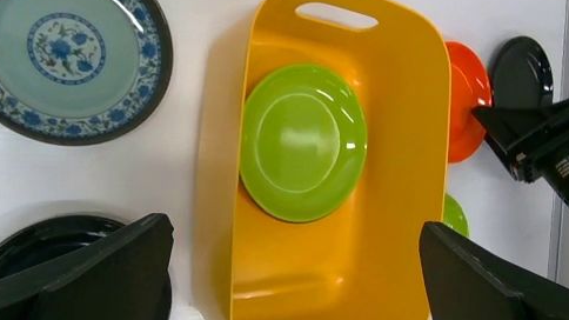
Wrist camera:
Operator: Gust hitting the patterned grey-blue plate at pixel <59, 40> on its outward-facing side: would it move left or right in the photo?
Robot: right
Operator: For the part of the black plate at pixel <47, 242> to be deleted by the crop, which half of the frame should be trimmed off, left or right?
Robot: left
